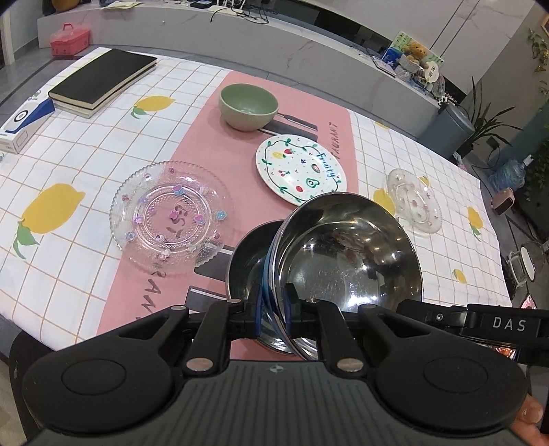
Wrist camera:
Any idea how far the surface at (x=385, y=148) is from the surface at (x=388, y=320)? 54.0cm
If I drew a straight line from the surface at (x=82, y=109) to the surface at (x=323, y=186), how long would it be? 44.3cm
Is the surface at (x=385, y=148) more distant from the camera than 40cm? Yes
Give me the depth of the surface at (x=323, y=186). 38.7cm
